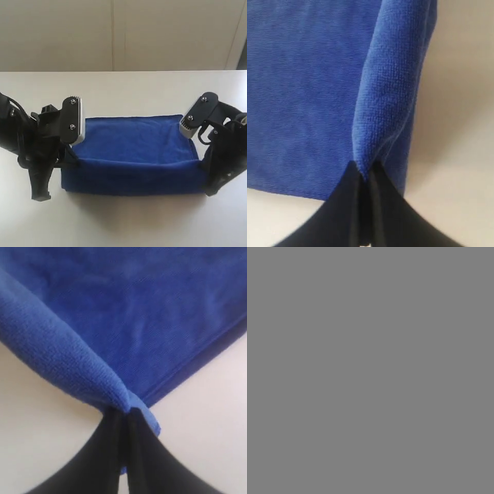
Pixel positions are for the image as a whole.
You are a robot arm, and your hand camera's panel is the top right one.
Q1. how far away is pixel [263, 43] from the blue cloth @ [289, 93]
Measure in millimeters.
A1. Roughly 52 millimeters

Q2. What's the distance to the blue cloth @ [289, 93] from the camera position? Measure in millimeters.
A2. Roughly 205 millimeters

Q3. Could you estimate how much farther pixel [453, 119] is from the camera than pixel [349, 218]? Measure in millimeters.
A3. Roughly 123 millimeters

Q4. Which sits in front relative to the camera, pixel [379, 231] or pixel [457, 161]?
A4. Pixel [379, 231]

Q5. What's the as-the-crow-flies distance from pixel [457, 161] to pixel [434, 43]? Measure in millimeters.
A5. Roughly 94 millimeters

Q6. Give the depth of pixel [263, 43] relative to the camera. Measure in millimeters.
A6. Roughly 213 millimeters

